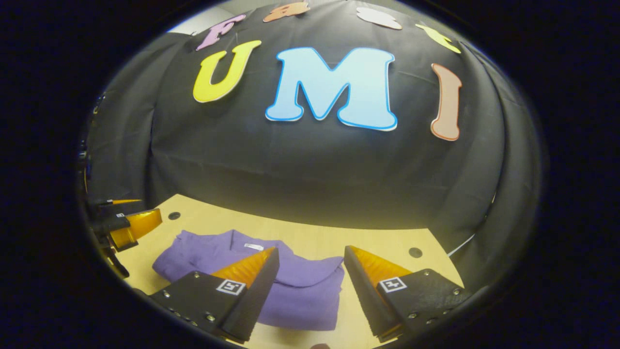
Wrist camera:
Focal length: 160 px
### Any idea how far the spot at <223, 283> is from the spot at <240, 190>?
[A] 9.2 centimetres [B] 15.7 centimetres [C] 27.1 centimetres [D] 46.5 centimetres
D

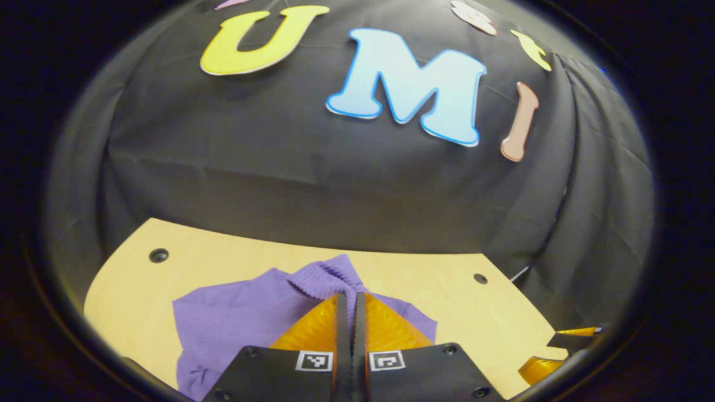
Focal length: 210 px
### Any idea how far the spot at <237, 89> is from the spot at <240, 151>?
[A] 19.2 centimetres [B] 29.6 centimetres
A

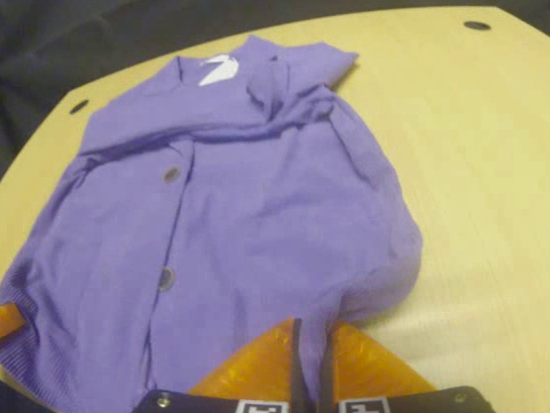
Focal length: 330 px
### Any idea how far the spot at <295, 283> is from the spot at <492, 125>?
[A] 16.9 centimetres [B] 7.3 centimetres [C] 25.7 centimetres [D] 11.1 centimetres
C

